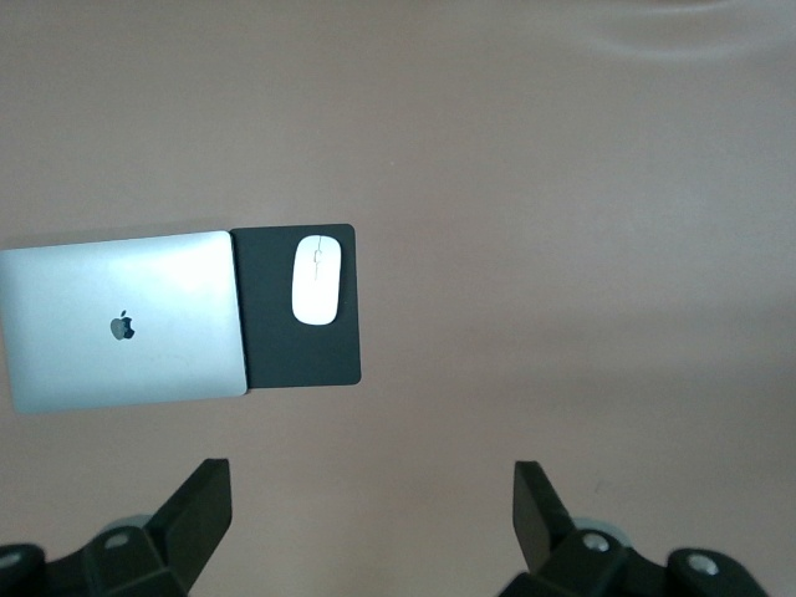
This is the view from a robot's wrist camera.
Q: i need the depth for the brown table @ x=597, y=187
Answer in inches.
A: Somewhere near 24.5 inches.
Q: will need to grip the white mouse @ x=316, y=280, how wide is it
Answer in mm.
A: 60 millimetres, roughly.
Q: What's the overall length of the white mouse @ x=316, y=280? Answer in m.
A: It comes to about 0.114 metres.
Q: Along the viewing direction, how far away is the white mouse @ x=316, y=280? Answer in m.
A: The white mouse @ x=316, y=280 sits about 0.612 metres away.
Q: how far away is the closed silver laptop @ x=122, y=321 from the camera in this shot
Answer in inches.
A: Its depth is about 24.1 inches.
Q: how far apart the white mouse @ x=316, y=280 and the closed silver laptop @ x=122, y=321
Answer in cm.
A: My estimate is 25.4 centimetres.
